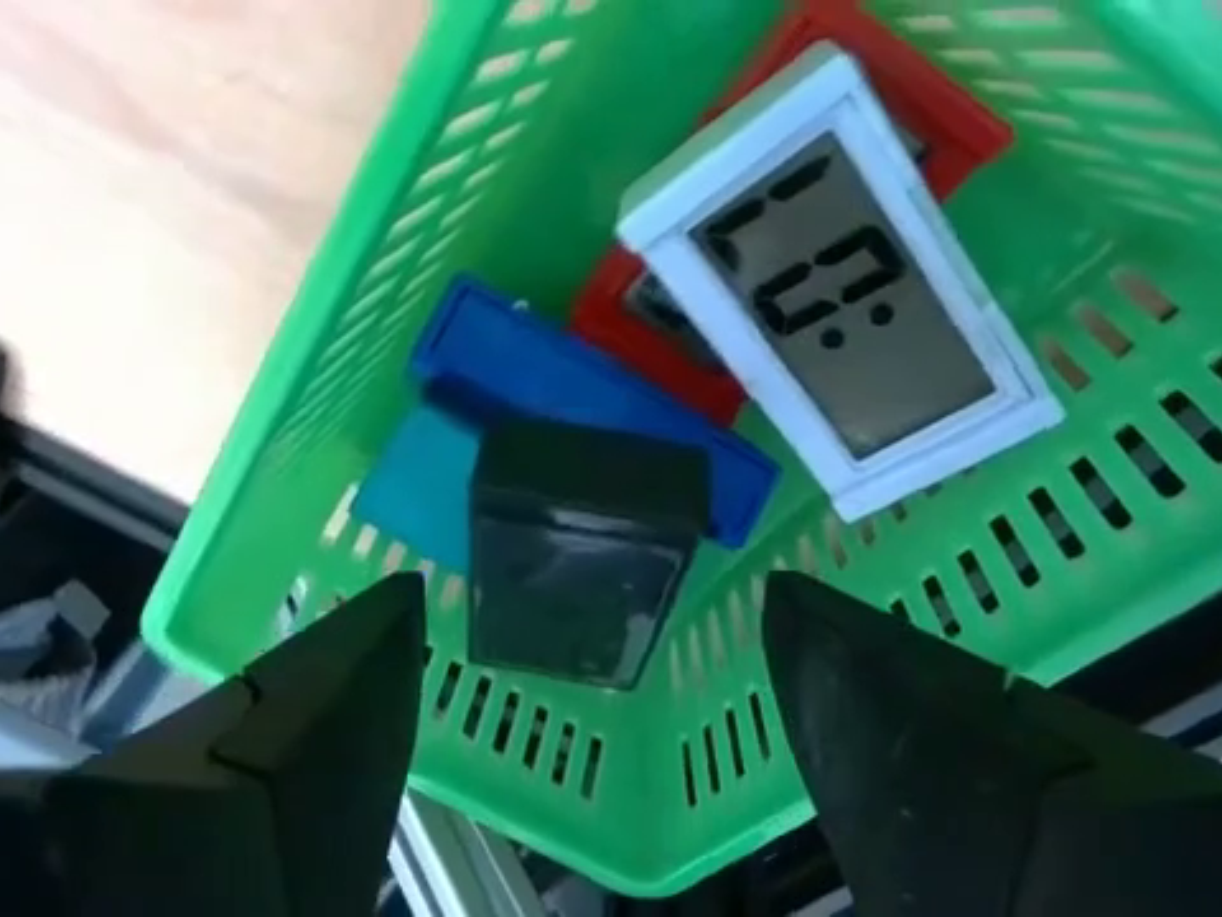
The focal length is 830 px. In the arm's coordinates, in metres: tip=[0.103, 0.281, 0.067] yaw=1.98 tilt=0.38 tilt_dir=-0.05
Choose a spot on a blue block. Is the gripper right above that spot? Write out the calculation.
Blue block: pixel (495, 365)
Going straight down, the gripper lands at: (613, 481)
Error right in the image ~ -0.022 m
Error up in the image ~ 0.010 m
Image right, in the arm's axes = (cos(yaw), sin(yaw)) = (cos(1.98), sin(1.98)) = (-0.398, 0.917)
Image up, in the arm's axes = (-sin(yaw), cos(yaw)) = (-0.917, -0.398)
Move = error right * image right + error up * image up = -0.022 * (-0.398, 0.917) + 0.010 * (-0.917, -0.398) = (0.000, -0.024) m
Goal = tip + move = (0.103, 0.281) + (0.000, -0.024) = (0.103, 0.257) m
Distance to move = sqrt(0.000**2 + (-0.024)**2) = 0.024 m
Lined up (within 0.02 m)? 0.024 >= 0.02, so no
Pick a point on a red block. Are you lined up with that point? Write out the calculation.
Red block: pixel (958, 131)
Going straight down, the gripper lands at: (613, 481)
Error right in the image ~ 0.043 m
Error up in the image ~ 0.046 m
Image right, in the arm's axes = (cos(yaw), sin(yaw)) = (cos(1.98), sin(1.98)) = (-0.398, 0.917)
Image up, in the arm's axes = (-sin(yaw), cos(yaw)) = (-0.917, -0.398)
Move = error right * image right + error up * image up = 0.043 * (-0.398, 0.917) + 0.046 * (-0.917, -0.398) = (-0.059, 0.021) m
Goal = tip + move = (0.103, 0.281) + (-0.059, 0.021) = (0.044, 0.302) m
Distance to move = sqrt((-0.059)**2 + 0.021**2) = 0.063 m
Lined up (within 0.02 m)? 0.063 >= 0.02, so no
